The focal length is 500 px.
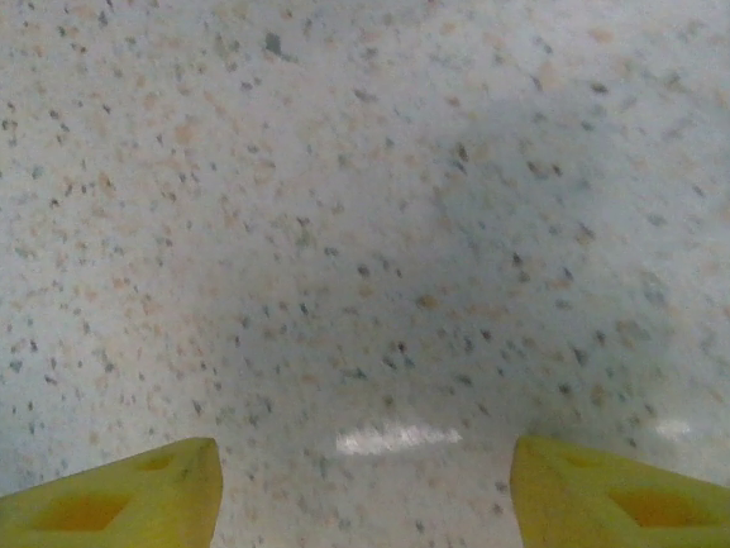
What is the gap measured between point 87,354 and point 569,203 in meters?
0.118

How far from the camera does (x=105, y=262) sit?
117mm

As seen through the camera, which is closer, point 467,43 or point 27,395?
point 467,43

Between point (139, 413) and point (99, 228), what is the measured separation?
47 mm

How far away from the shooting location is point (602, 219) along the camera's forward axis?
8.6cm

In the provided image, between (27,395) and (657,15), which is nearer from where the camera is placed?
(657,15)

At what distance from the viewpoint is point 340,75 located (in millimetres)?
93

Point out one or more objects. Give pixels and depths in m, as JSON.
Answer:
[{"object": "bare table", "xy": [357, 160], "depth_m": 0.096}]

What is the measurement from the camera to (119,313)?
0.390ft

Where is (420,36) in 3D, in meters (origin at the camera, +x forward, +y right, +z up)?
(0.088, 0.010, 0.042)

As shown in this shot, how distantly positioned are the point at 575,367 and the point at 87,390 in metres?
0.117

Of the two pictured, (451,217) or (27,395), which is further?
(27,395)

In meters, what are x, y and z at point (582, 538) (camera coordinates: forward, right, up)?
(0.066, 0.029, -0.035)

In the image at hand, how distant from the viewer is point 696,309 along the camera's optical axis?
8.5 cm

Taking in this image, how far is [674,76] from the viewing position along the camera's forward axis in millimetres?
79

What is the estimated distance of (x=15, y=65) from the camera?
0.112 m

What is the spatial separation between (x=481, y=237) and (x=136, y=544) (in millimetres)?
72

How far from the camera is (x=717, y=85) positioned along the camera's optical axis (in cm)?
7.8
